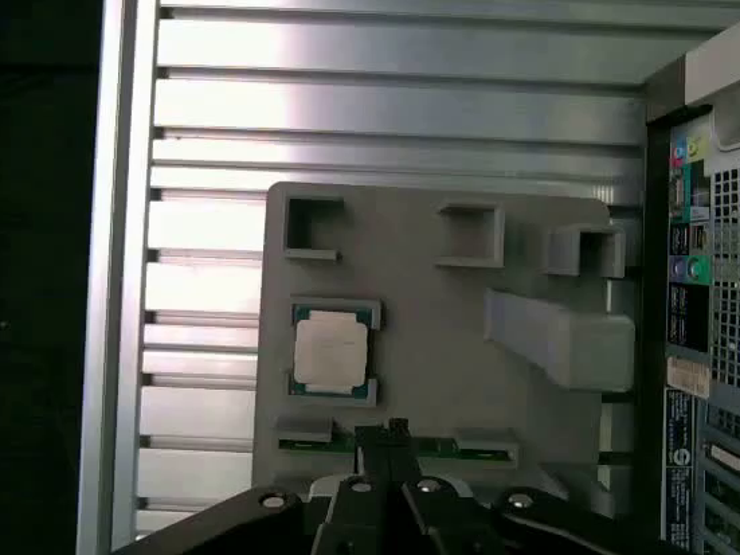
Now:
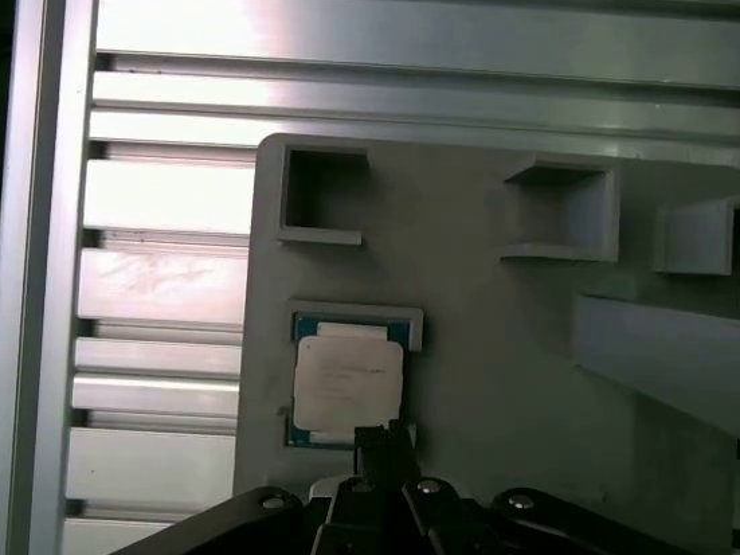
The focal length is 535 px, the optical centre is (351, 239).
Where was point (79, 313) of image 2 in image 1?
[146, 308]
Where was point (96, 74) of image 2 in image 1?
[154, 142]
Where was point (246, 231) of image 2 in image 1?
[259, 249]
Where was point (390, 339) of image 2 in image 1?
[358, 321]
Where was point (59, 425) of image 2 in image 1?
[134, 385]
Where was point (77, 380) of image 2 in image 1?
[145, 354]
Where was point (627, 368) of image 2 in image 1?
[509, 337]
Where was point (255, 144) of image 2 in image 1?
[265, 189]
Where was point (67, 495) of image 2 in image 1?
[140, 432]
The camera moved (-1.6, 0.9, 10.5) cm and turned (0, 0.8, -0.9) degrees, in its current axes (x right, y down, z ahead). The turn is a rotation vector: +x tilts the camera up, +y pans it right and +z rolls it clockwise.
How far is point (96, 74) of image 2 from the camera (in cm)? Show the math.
Match in image 1: (154, 142)
Lens distortion: small
Without the rotation = (154, 142) rotated by (0, -0.8, 0.9) degrees = (147, 138)
Parallax in y = 138 - 74 = 64 px
Pixels from centre = 138 - 239 = -101 px
Depth = (focal length * move down - pixels from centre * move ahead) / parallax = (535 * 0.9 - (-101) * 10.5) / 64 = (481.5 - (-1060.5)) / 64 = 1542 / 64 = 24.1 cm
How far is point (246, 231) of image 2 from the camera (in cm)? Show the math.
Match in image 1: (259, 249)
Lens distortion: small
Without the rotation = (259, 249) rotated by (0, -0.8, 0.9) degrees = (251, 248)
Parallax in y = 248 - 231 = 17 px
Pixels from centre = 248 - 239 = 9 px
Depth = (focal length * move down - pixels from centre * move ahead) / parallax = (535 * 0.9 - 9 * 10.5) / 17 = (481.5 - 94.5) / 17 = 387 / 17 = 22.8 cm
